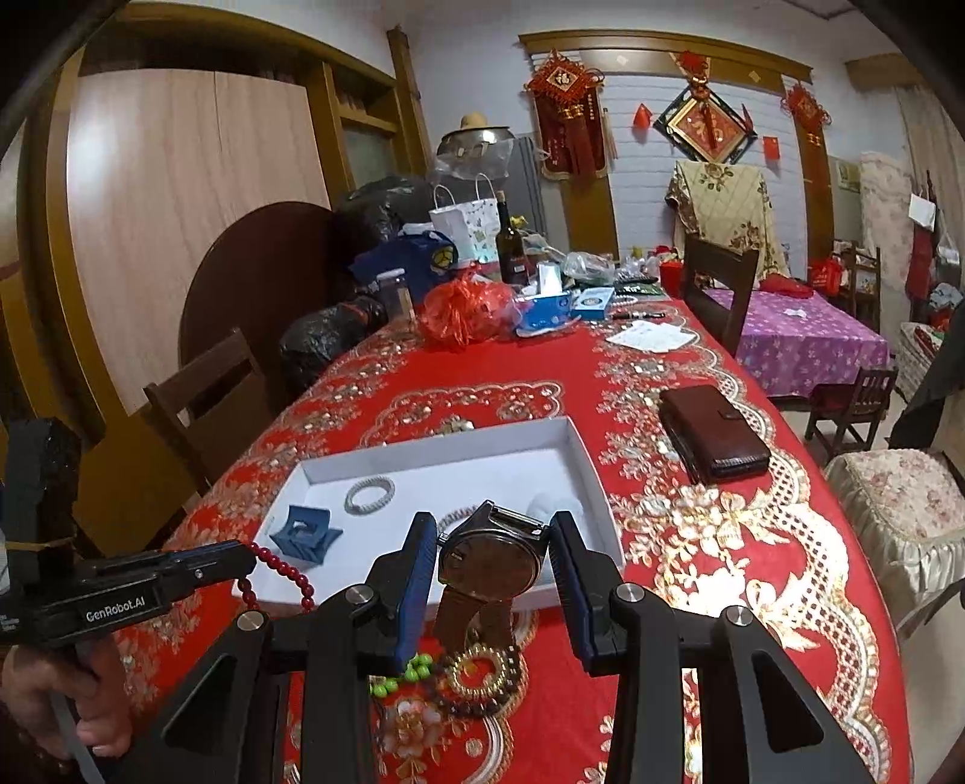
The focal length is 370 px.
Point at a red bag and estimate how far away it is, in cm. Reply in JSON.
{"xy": [467, 309], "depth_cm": 76.0}
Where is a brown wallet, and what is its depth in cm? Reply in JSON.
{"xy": [718, 447], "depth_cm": 32.5}
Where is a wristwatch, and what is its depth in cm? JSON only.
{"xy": [490, 559], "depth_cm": 12.0}
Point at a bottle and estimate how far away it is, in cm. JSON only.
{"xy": [514, 273], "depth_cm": 97.5}
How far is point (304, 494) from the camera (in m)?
0.422
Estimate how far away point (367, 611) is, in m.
0.073
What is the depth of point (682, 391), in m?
0.431
